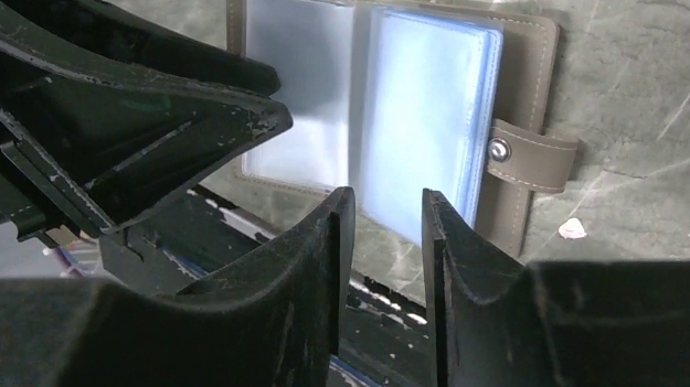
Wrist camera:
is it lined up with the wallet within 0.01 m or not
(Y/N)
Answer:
N
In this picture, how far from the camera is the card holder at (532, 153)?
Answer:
about 0.181 m
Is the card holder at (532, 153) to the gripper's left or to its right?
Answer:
right
